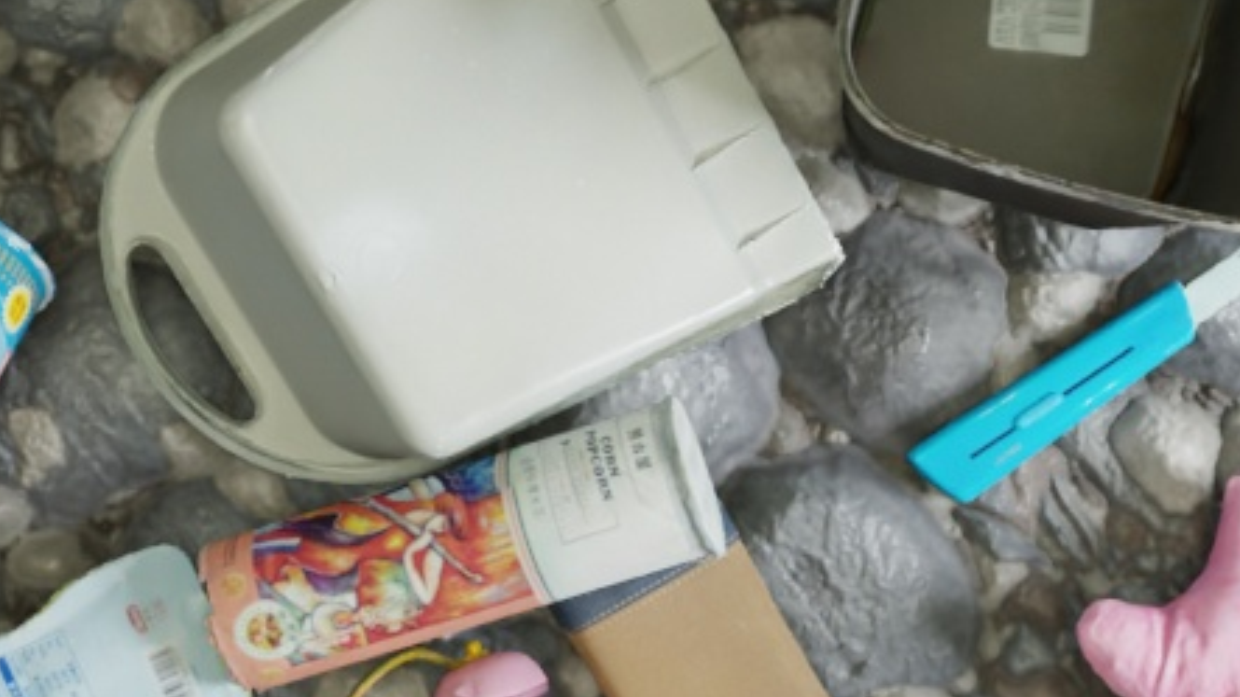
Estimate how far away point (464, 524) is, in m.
1.06
